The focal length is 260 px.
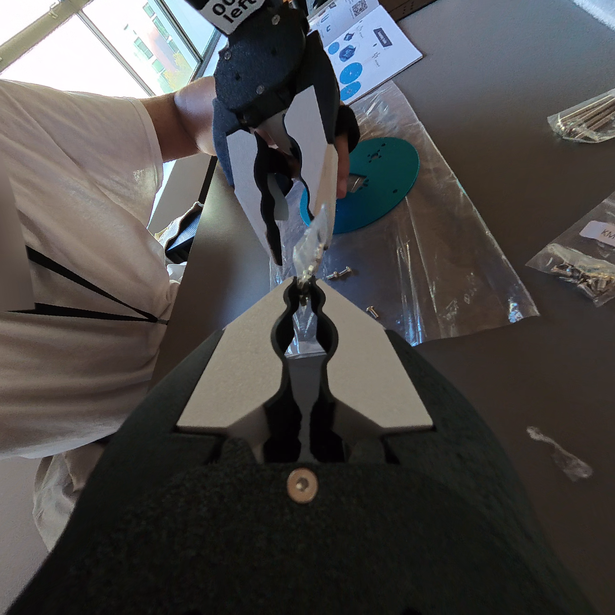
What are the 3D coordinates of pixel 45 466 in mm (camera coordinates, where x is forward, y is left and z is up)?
(432, 438, -266)

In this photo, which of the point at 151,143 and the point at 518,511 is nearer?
the point at 518,511

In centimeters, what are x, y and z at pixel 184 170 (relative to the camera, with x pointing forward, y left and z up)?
(220.3, 105.4, 116.6)

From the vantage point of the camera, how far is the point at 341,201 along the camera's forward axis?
0.25 m

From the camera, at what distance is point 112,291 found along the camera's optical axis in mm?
375

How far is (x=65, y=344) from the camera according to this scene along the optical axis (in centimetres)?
31.8

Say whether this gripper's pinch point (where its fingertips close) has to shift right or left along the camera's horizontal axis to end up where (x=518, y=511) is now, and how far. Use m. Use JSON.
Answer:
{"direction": "right", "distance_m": 0.041}

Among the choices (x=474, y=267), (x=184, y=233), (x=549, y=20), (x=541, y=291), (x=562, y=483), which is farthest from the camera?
(x=184, y=233)

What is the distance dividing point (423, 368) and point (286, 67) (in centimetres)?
20.0

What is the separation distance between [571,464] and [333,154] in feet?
0.65

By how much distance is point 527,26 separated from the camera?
232mm

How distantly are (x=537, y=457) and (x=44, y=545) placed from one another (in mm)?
1429

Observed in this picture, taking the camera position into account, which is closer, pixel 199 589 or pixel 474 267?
pixel 199 589

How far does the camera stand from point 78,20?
1.86 m

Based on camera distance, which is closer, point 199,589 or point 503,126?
point 199,589

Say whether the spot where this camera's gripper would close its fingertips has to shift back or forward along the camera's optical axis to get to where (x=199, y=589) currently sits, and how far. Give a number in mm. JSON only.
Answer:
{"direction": "back", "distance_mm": 114}

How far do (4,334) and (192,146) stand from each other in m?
0.36

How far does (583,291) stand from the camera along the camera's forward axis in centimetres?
13.2

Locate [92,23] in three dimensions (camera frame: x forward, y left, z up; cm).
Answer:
(192.0, 160.1, 211.6)

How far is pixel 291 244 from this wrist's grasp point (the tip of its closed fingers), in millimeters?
119

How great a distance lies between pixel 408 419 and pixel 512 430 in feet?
0.32

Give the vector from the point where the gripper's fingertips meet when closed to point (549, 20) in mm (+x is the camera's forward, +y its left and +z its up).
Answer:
(70, -210, 232)

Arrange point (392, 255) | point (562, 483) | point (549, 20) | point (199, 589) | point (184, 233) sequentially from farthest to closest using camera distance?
point (184, 233) → point (549, 20) → point (392, 255) → point (562, 483) → point (199, 589)

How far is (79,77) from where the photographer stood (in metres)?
1.81

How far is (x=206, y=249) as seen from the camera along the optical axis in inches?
13.40

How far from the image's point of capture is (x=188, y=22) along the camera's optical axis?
9.887 ft
